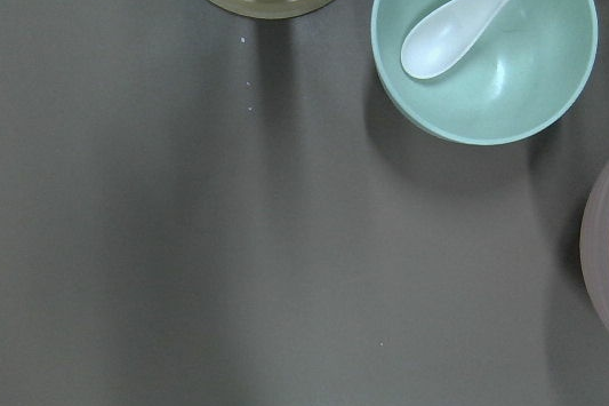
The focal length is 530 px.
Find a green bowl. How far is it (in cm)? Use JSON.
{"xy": [525, 71], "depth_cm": 35.2}
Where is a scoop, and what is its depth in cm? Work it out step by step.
Position in the image: (449, 31)
Endpoints: (452, 0), (482, 30)
Size in pixels = sqrt((482 - 452)^2 + (30 - 0)^2) = 42 px
Actual size: about 2.8 cm
Distance from the camera = focal length * actual size / size in pixels = 530 * 2.8 / 42 = 35.3 cm
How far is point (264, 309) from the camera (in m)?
0.36
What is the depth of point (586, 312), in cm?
36.8
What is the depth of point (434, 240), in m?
0.36
